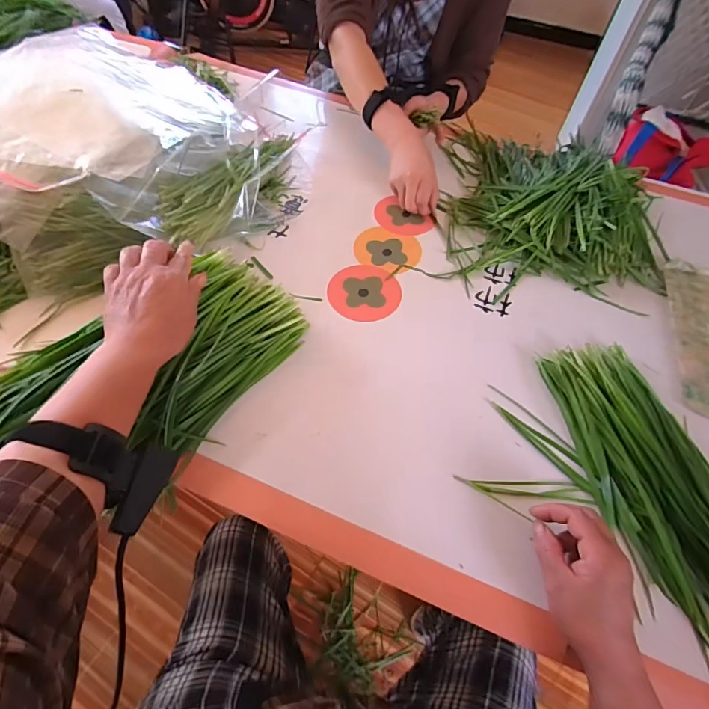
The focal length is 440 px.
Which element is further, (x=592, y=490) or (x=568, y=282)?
(x=568, y=282)

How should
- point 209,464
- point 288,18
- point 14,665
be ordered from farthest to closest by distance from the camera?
point 288,18, point 209,464, point 14,665

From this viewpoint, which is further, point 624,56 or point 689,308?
point 624,56

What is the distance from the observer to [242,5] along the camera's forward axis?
217.4cm

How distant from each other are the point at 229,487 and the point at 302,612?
707 millimetres

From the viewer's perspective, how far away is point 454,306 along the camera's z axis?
560 millimetres

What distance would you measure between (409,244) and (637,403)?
1.135ft

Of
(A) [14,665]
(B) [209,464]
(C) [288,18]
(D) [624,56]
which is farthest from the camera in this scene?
(C) [288,18]

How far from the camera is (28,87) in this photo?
0.519m

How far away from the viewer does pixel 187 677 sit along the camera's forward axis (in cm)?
47.2

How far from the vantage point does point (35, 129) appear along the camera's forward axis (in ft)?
1.642

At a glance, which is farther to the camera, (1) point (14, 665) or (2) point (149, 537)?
(2) point (149, 537)

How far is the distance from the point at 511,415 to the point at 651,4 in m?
1.603

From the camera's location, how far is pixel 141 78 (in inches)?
26.30

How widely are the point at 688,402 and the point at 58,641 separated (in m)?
0.609

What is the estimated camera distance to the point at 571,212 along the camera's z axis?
24.03 inches

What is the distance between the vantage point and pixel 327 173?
75.0cm

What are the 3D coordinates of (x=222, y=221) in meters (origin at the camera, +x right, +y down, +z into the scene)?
(-0.169, -0.170, 0.558)

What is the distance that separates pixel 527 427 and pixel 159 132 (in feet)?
1.898

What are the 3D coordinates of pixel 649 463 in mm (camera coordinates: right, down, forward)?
(295, 109, 435)

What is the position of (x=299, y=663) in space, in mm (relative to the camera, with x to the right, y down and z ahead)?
(-67, 375, 529)

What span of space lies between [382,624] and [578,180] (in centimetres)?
95.0

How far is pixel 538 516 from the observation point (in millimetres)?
387
